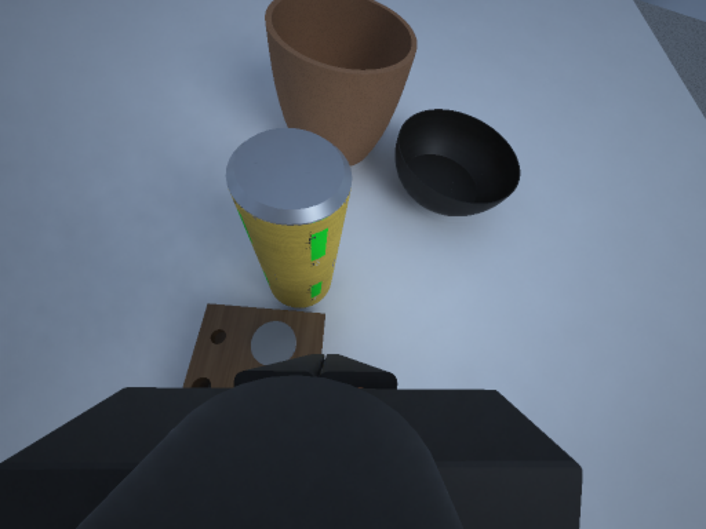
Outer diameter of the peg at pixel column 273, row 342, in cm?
3 centimeters
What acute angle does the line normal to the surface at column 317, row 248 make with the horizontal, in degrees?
0°
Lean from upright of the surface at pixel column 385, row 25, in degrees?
0°
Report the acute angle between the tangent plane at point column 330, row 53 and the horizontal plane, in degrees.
84°
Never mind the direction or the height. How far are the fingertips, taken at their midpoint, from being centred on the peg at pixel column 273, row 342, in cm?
3 centimeters
